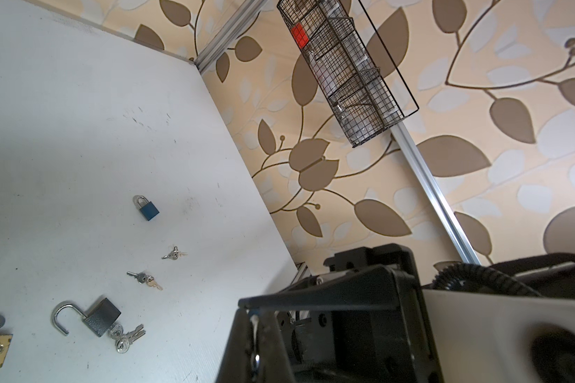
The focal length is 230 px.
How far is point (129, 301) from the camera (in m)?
0.332
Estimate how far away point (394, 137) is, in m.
0.590
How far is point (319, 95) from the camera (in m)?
0.674
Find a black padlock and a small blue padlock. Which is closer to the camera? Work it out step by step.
Black padlock: pixel (101, 317), depth ≈ 29.1 cm
Small blue padlock: pixel (148, 210), depth ≈ 40.6 cm
Depths: 29.1 < 40.6
Closer: black padlock
